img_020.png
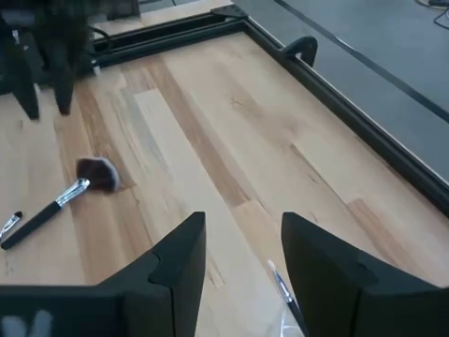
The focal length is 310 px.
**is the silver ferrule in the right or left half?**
left

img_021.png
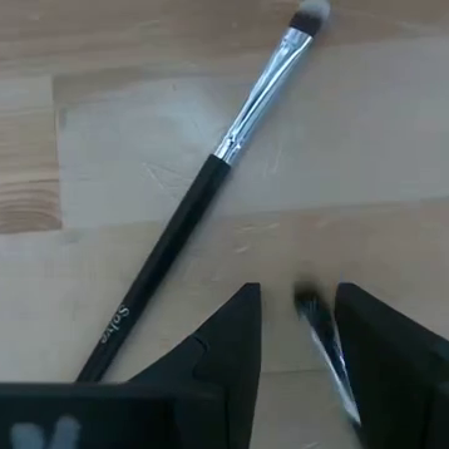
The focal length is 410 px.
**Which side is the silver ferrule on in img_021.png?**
right

